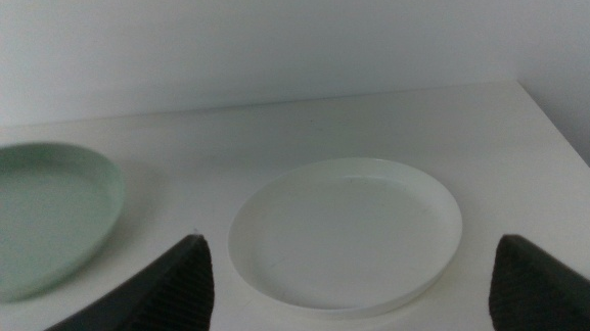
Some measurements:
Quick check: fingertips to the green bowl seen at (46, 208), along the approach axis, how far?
Roughly 31.0 cm
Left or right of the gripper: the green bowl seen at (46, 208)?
Left
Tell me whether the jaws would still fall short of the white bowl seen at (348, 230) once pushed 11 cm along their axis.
Yep
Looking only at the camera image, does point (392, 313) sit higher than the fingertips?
Nope
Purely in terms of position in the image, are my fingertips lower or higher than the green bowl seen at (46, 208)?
Lower
